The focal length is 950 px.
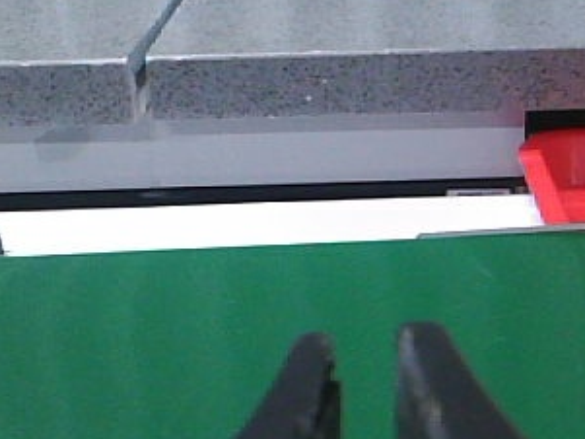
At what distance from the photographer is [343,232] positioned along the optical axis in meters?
0.526

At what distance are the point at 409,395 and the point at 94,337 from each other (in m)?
0.253

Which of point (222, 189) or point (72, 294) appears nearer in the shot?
point (72, 294)

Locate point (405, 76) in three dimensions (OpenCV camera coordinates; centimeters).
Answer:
(6.1, -7.8, 51.2)

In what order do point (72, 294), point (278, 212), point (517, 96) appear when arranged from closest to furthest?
point (72, 294)
point (517, 96)
point (278, 212)

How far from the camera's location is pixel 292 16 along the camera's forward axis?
57.2 centimetres

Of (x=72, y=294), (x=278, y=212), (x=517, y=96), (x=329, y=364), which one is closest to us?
(x=329, y=364)

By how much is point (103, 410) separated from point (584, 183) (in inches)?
13.11

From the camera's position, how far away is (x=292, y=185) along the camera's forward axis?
1.878 feet

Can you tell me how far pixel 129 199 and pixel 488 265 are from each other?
28.2 centimetres

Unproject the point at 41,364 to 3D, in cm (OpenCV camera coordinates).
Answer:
(-8.2, 4.7, 32.9)

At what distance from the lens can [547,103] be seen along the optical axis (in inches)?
20.07

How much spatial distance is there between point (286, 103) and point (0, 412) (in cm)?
26.3

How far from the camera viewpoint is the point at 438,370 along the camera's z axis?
99mm

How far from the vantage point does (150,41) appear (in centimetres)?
55.9

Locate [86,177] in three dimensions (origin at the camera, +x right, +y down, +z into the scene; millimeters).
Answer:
(-122, -25, 579)

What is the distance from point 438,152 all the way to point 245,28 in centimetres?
13.5

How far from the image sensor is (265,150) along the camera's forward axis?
0.559m

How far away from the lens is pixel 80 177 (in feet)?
1.901

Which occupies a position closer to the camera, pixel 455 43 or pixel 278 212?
pixel 455 43

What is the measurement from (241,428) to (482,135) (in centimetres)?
46.8

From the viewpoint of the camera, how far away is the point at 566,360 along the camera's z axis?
0.307 metres

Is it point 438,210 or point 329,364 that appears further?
point 438,210
